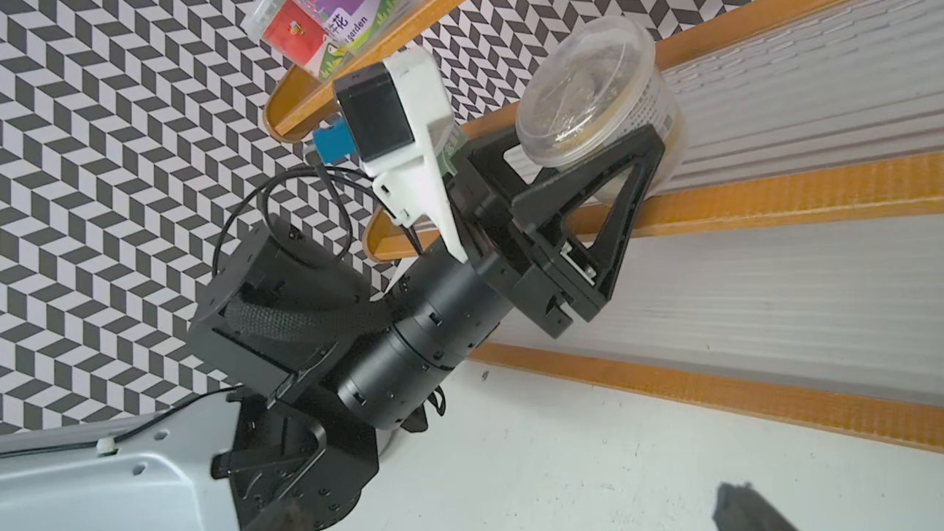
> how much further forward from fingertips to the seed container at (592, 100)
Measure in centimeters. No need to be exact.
18 centimeters forward.
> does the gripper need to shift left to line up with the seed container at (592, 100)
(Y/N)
N.
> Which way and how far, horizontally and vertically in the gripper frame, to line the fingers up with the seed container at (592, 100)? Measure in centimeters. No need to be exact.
5 centimeters right and 3 centimeters up.
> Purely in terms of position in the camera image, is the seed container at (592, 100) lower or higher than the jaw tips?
Higher.
